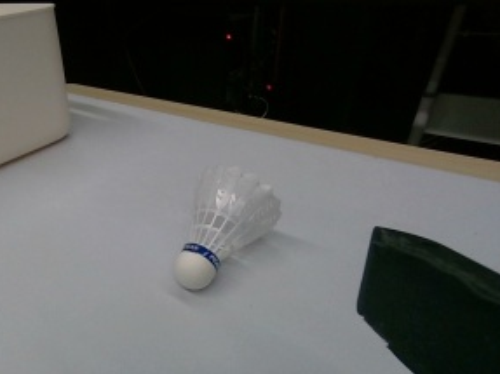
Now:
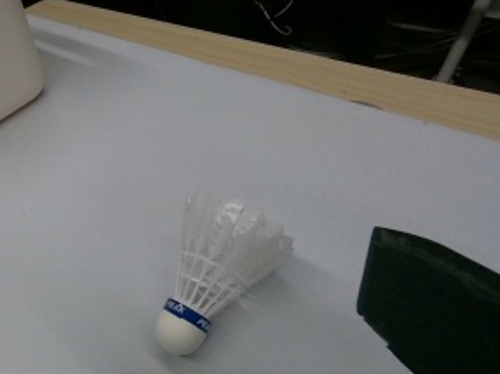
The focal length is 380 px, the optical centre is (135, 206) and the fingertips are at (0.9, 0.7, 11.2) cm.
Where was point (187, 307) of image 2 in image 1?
[201, 246]
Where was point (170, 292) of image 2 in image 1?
[186, 242]
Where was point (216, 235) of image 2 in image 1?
[222, 192]
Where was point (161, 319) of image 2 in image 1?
[179, 258]
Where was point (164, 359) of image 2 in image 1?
[179, 295]
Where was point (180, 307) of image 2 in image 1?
[195, 246]
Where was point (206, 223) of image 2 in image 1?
[214, 186]
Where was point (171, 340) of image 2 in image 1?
[187, 273]
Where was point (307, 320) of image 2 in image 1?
[296, 271]
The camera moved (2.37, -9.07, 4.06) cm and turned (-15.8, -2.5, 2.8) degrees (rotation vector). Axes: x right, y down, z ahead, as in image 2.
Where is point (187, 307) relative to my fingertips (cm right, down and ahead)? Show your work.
In image 1: (201, 246)
Lens distortion: small
With the camera's turn undone = (201, 246) rotated by (15.8, 2.5, -2.8) degrees = (218, 137)
Parallax in y = 137 - 307 = -170 px
Pixels from centre = 137 - 206 = -69 px
Depth = (focal length * move down - pixels from centre * move ahead) / parallax = (380 * (-9.07) - (-69) * 4.06) / (-170) = (-3446.6 - (-280.14)) / (-170) = -3166.46 / (-170) = 18.6 cm
Right of the camera = (x - centre x) * depth / focal length = (187 - 135) * 18.6 / 380 = 2.5 cm
Down from the camera = (y - centre y) * depth / focal length = (307 - 206) * 18.6 / 380 = 4.9 cm
From the fingertips = (right, down, depth) - fingertips = (2.5, 4.9, 18.6) - (0.9, 0.7, 11.2) = (1.6, 4.2, 7.4) cm
Would the fingertips close on that exact spot? no
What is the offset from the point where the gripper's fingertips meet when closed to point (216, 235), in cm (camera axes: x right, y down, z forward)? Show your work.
In image 1: (222, 192)
Lens distortion: small
With the camera's turn undone = (222, 192) rotated by (15.8, 2.5, -2.8) degrees = (241, 77)
Parallax in y = 77 - 235 = -158 px
Pixels from centre = 77 - 206 = -129 px
Depth = (focal length * move down - pixels from centre * move ahead) / parallax = (380 * (-9.07) - (-129) * 4.06) / (-158) = (-3446.6 - (-523.74)) / (-158) = -2922.86 / (-158) = 18.5 cm
Right of the camera = (x - centre x) * depth / focal length = (216 - 135) * 18.5 / 380 = 3.9 cm
Down from the camera = (y - centre y) * depth / focal length = (235 - 206) * 18.5 / 380 = 1.4 cm
From the fingertips = (right, down, depth) - fingertips = (3.9, 1.4, 18.5) - (0.9, 0.7, 11.2) = (3.0, 0.7, 7.3) cm
Would the fingertips close on that exact spot? no
